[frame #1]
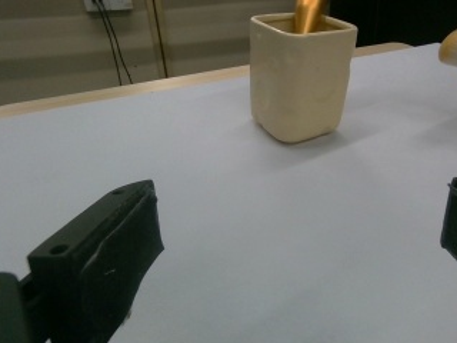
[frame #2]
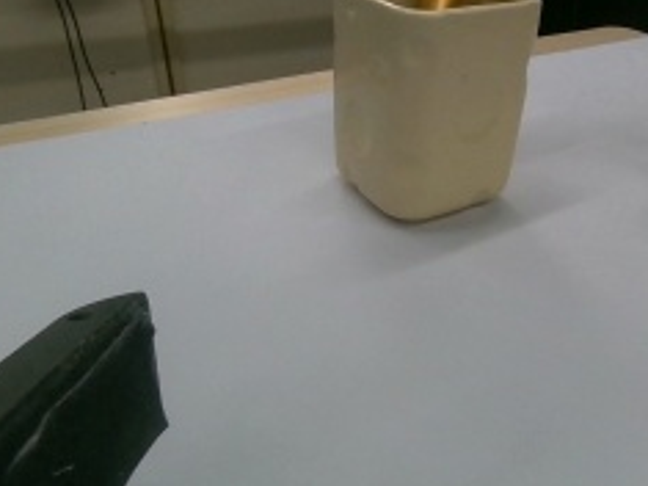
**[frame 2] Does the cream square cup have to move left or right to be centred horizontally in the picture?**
left

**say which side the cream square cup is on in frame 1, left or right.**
right

